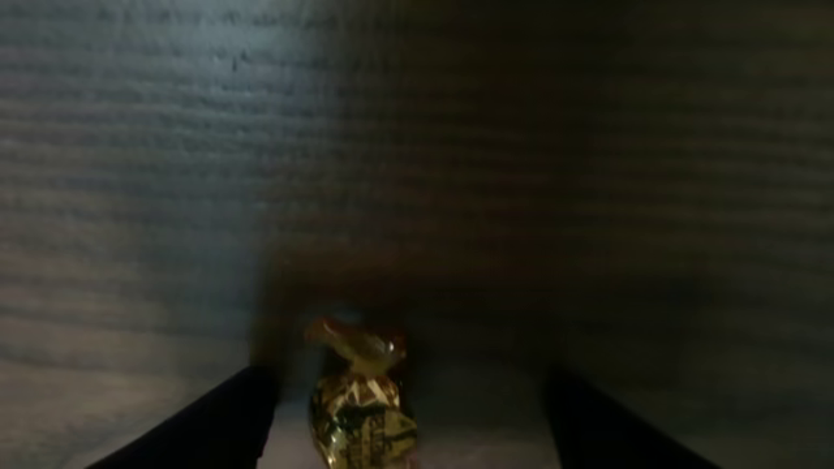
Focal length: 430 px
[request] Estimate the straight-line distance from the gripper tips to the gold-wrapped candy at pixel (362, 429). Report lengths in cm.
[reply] 2.4 centimetres
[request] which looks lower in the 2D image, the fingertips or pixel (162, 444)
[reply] pixel (162, 444)
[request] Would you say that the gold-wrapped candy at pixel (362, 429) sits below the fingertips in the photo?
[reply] yes
